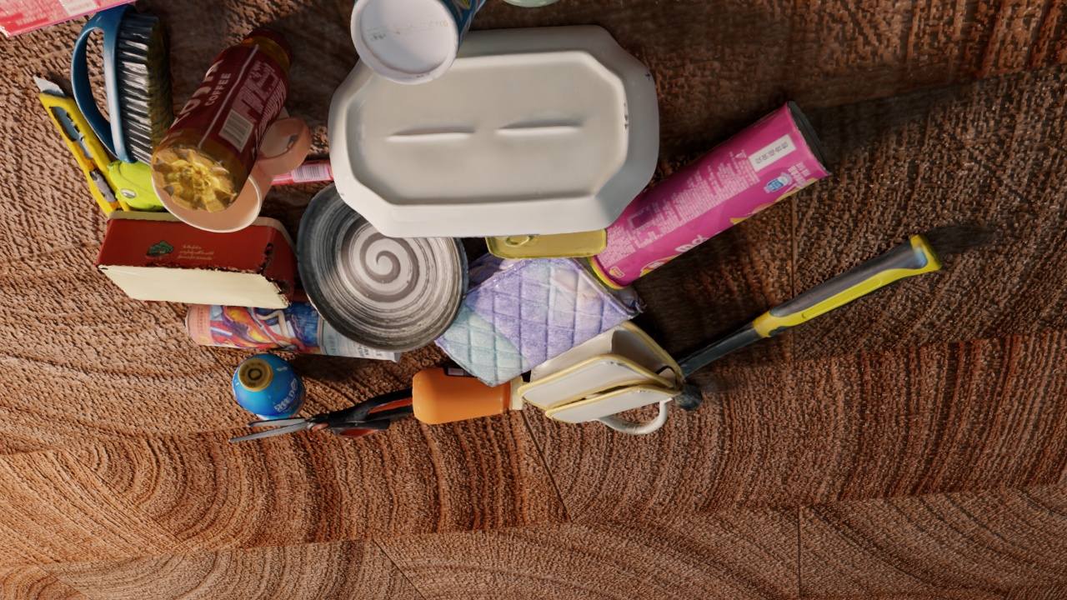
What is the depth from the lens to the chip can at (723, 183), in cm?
66.6
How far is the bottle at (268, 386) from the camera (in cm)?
82.5
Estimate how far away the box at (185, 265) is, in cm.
73.9
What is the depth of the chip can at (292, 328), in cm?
80.8
